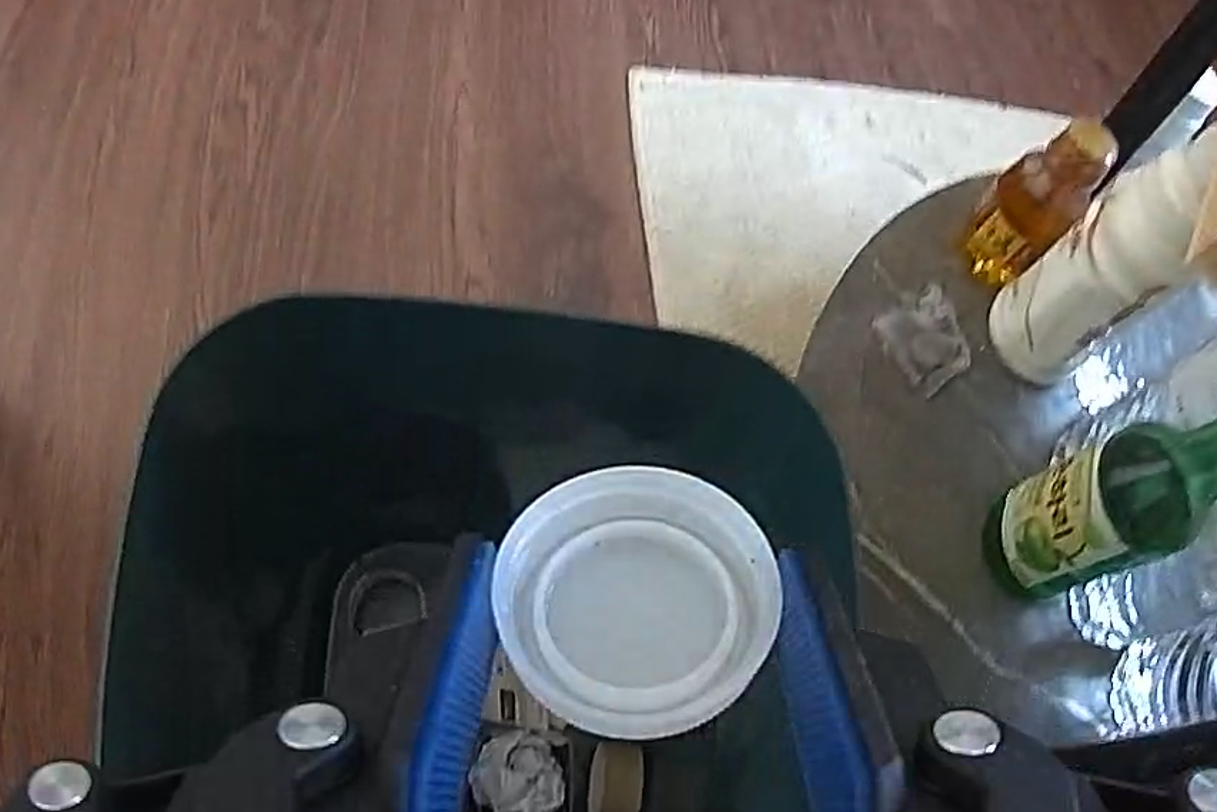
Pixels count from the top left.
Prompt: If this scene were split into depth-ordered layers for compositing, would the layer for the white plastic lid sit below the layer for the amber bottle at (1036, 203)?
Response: No

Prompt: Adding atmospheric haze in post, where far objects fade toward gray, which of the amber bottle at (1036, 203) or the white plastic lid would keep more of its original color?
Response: The white plastic lid

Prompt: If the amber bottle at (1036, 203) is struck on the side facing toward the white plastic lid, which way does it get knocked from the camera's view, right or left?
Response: Right

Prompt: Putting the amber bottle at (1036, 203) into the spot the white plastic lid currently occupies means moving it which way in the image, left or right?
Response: Left

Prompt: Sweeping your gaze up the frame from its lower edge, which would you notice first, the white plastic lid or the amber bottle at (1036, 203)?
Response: The white plastic lid

